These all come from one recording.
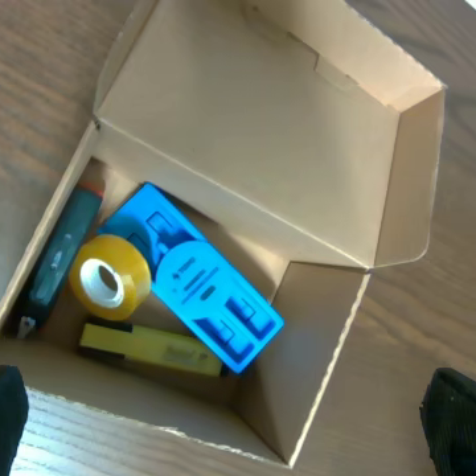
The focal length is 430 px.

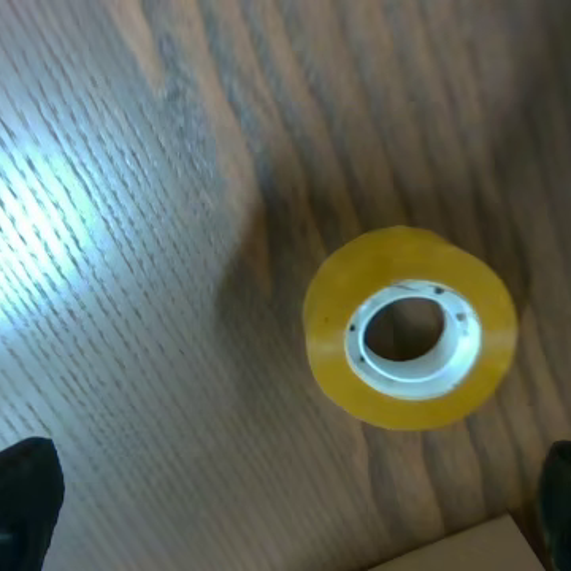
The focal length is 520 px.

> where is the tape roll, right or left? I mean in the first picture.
Left.
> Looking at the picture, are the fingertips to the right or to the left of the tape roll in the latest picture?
Left.
